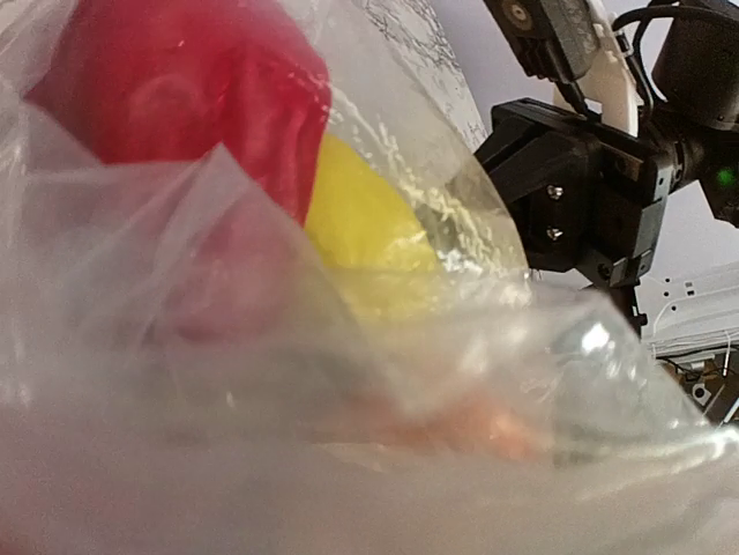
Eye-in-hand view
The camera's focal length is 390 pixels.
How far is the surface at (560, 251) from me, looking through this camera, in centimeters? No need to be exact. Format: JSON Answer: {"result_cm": 17}
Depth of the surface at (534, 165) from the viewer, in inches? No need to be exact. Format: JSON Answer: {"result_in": 6}
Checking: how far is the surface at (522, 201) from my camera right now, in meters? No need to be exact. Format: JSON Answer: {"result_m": 0.17}
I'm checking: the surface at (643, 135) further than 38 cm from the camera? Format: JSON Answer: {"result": false}
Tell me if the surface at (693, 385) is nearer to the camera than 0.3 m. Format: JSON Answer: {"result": false}
